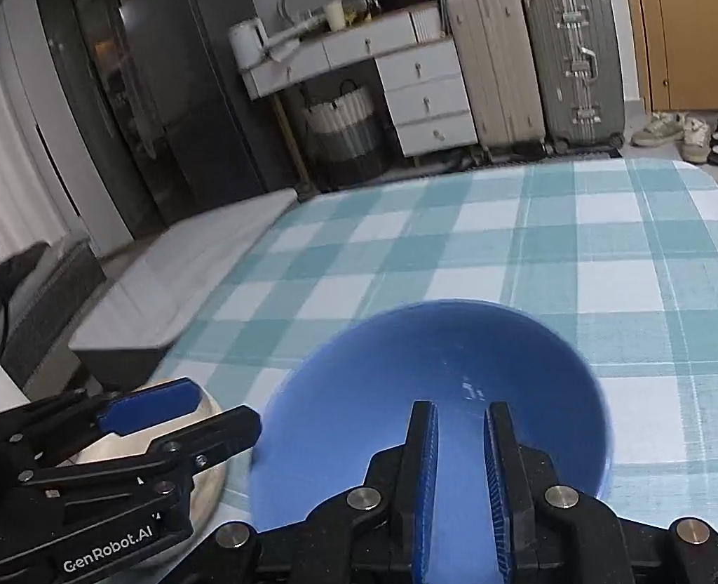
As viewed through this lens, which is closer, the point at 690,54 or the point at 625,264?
the point at 625,264

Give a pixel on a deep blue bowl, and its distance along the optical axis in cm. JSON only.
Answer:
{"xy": [439, 372], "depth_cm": 24.5}

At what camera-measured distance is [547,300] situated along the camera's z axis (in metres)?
0.363

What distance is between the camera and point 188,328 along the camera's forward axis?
57.5 centimetres

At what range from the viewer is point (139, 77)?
1950mm

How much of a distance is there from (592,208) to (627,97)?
1.937m

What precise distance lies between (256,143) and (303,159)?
0.889 feet

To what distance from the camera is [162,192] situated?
8.186ft

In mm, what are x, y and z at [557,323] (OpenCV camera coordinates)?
(166, 27, 336)

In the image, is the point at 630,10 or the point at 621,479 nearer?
the point at 621,479

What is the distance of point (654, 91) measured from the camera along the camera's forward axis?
167.6 centimetres

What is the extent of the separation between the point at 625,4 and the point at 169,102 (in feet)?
7.767

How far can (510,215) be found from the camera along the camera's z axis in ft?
1.646

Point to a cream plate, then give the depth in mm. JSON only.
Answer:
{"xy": [212, 481], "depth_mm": 320}

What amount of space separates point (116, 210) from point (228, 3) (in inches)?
62.56

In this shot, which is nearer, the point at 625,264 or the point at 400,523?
the point at 400,523

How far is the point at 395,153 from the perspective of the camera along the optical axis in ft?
6.743

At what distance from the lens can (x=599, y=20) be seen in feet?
4.018

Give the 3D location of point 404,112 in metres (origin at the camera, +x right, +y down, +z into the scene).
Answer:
(0.169, -0.785, 1.774)
